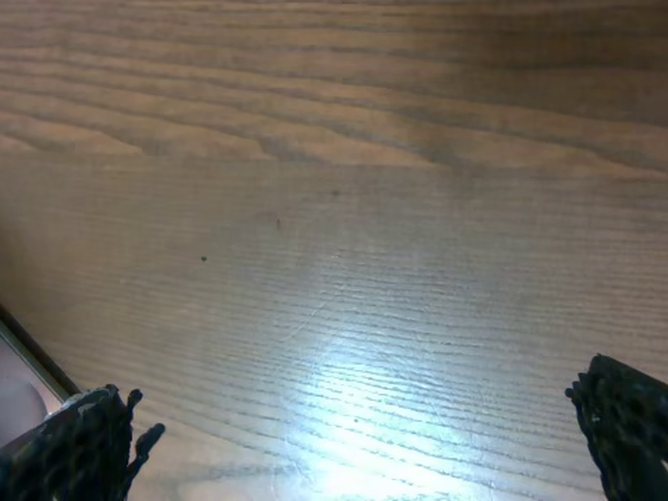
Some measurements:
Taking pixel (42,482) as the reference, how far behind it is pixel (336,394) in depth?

189 mm.

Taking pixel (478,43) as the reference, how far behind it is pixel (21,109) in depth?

82 mm.

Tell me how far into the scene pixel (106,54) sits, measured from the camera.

287 mm.

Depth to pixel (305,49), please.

251 mm.

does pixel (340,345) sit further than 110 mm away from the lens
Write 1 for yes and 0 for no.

1

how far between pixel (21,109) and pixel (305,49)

207 mm.

